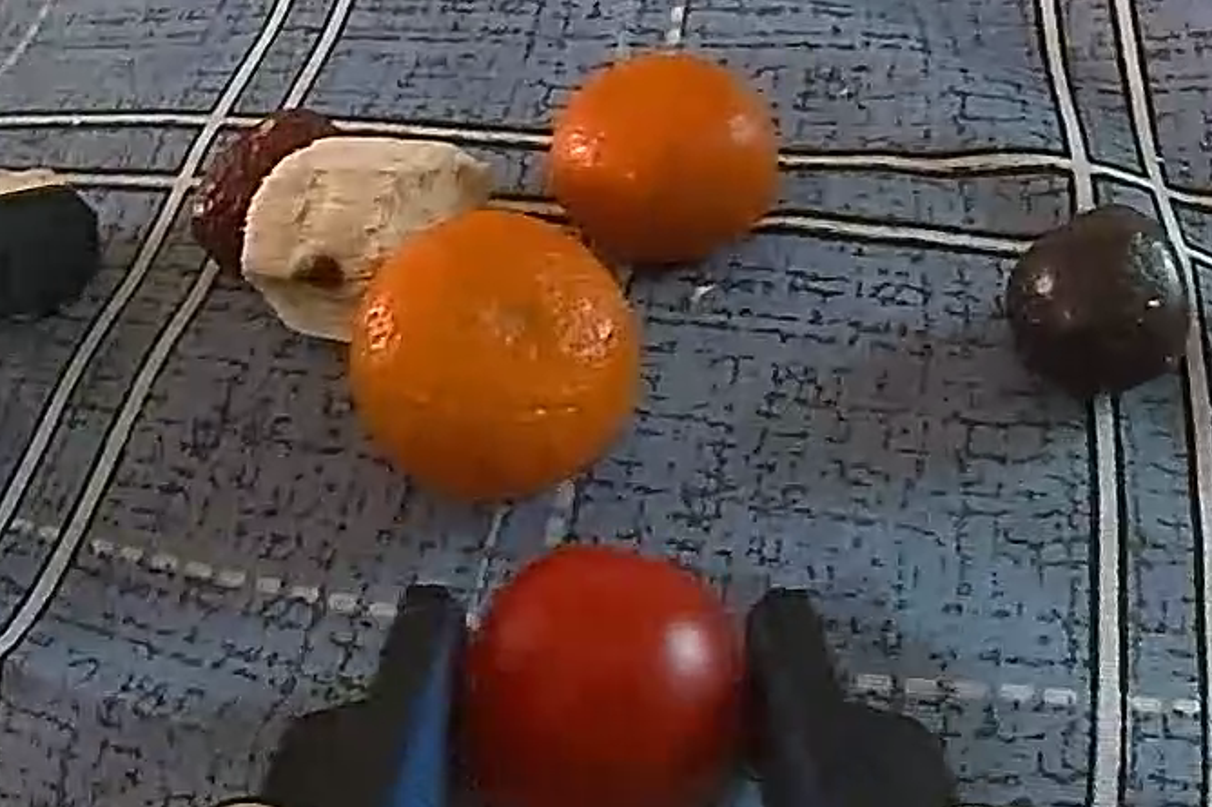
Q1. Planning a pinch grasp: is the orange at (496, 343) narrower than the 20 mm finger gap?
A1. no

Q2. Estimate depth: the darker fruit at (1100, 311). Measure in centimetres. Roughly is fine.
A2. 13 cm

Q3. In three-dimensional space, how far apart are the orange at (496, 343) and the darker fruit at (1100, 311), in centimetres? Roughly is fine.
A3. 8 cm

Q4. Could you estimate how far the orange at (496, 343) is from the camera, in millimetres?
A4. 126 mm

